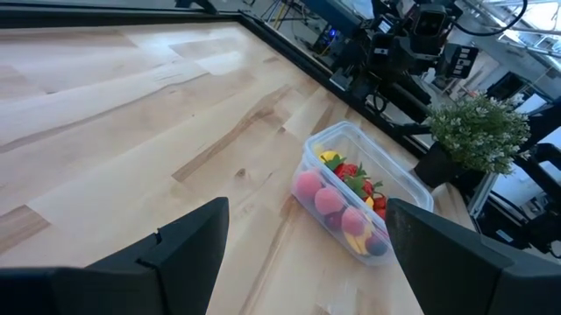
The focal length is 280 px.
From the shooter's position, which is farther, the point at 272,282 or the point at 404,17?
the point at 404,17

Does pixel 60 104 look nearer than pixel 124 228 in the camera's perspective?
No

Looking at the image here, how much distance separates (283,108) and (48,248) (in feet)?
1.308

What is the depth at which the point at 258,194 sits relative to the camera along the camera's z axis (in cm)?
34.2

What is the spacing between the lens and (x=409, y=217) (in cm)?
9.0

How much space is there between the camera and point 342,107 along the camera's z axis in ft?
2.348

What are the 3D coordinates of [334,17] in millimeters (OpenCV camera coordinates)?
(192, -531, 1055)

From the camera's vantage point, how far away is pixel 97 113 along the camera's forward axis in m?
0.301

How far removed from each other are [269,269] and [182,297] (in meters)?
0.222

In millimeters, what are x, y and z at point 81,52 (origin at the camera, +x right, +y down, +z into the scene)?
(-252, -134, 352)

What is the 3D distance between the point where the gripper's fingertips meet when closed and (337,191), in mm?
216

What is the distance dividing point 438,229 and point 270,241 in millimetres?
242

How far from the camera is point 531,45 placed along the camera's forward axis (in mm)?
3428

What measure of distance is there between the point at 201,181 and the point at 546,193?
1.018 meters

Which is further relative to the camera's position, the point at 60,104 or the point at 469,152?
the point at 469,152

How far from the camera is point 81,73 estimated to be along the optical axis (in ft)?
1.073

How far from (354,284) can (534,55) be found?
14.793 ft

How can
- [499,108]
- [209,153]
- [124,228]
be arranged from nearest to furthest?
[124,228]
[209,153]
[499,108]

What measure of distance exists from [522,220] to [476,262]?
92.8 cm

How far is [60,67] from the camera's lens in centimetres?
31.6

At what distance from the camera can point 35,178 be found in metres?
0.224

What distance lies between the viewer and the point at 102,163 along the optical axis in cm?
26.4

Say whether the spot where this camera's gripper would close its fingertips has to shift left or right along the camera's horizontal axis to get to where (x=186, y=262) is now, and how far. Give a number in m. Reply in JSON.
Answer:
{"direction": "left", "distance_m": 0.034}

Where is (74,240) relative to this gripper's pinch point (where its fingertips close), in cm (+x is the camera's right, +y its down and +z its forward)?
(-16.6, 4.1, 10.0)

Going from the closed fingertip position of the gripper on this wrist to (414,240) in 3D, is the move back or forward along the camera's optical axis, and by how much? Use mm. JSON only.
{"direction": "back", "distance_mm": 22}

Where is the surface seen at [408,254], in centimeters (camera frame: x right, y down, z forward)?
(4.0, 3.1, 9.1)

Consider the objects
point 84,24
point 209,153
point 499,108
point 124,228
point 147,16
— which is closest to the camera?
point 124,228
